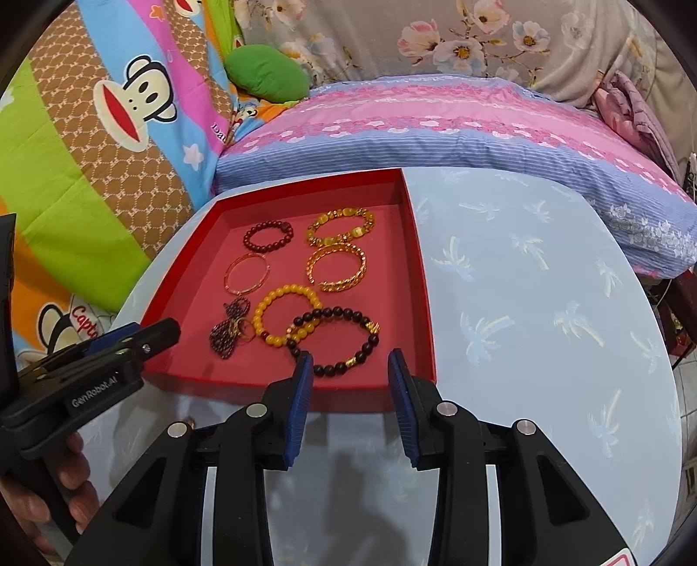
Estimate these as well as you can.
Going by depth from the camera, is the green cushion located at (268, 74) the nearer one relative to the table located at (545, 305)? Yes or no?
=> no
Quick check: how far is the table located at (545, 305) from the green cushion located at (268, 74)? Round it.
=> They're about 99 centimeters apart.
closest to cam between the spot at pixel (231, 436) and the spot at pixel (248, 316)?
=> That's the spot at pixel (231, 436).
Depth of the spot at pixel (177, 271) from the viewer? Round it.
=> That's 24 centimeters.
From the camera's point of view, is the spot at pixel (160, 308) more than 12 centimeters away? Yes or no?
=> yes
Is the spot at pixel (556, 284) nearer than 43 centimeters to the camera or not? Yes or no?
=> yes
